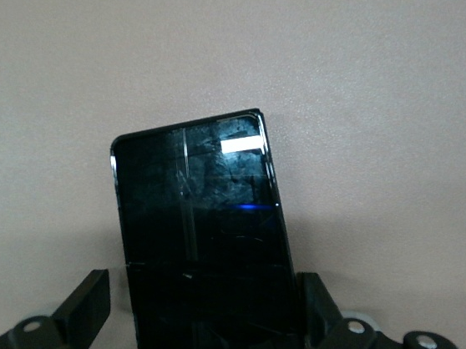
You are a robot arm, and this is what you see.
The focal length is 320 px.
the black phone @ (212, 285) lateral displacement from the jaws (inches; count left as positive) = -0.2
